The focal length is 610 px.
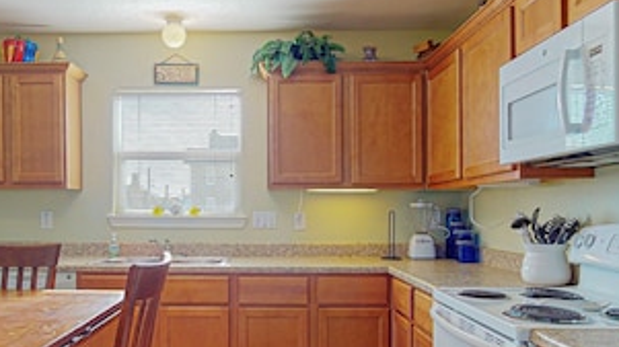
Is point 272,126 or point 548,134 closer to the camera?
point 548,134

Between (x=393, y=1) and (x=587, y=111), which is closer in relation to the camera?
(x=587, y=111)

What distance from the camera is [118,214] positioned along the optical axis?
13.1 feet

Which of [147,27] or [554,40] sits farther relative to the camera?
[147,27]

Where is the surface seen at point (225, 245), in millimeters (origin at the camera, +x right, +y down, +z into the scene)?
(-575, 485, 4026)

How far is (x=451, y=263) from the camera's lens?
3.69 metres

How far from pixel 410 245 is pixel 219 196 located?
1283mm

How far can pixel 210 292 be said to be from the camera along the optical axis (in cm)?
337

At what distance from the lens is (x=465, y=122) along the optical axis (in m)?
3.24

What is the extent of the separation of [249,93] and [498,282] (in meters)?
2.07

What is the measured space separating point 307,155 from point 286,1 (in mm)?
907

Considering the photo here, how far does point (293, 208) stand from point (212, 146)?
0.68 m

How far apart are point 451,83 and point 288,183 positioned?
109 centimetres

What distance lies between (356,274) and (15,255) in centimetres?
185

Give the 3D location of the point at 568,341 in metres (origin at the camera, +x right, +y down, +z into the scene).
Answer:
(0.61, 0.41, 1.55)

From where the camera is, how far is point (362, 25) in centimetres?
414

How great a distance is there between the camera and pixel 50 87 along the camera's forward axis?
368 cm

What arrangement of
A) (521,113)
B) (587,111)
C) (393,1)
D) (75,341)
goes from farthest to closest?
(393,1) > (521,113) > (587,111) > (75,341)

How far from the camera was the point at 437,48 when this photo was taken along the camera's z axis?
3.80 m

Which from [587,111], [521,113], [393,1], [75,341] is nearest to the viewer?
[75,341]

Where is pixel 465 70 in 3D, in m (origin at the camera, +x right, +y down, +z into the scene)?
(0.75, -0.50, 3.25)

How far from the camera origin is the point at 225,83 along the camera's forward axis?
4120 millimetres

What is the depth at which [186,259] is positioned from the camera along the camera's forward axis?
3880 millimetres
